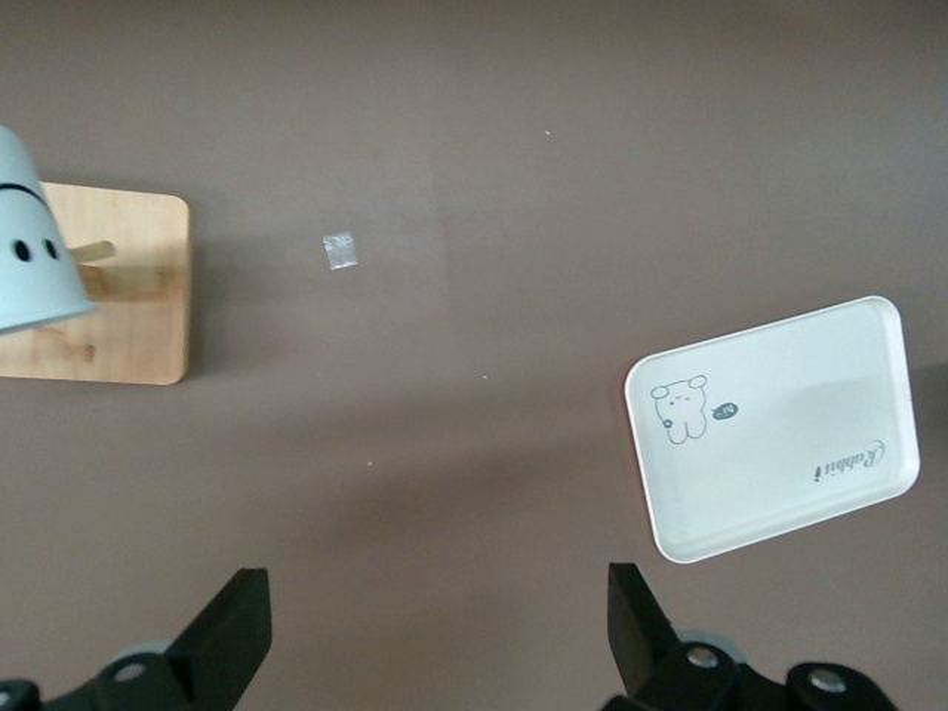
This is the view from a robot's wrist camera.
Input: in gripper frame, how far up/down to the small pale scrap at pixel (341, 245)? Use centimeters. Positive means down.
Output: -13.5
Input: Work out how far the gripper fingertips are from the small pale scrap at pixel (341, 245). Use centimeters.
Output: 40.0
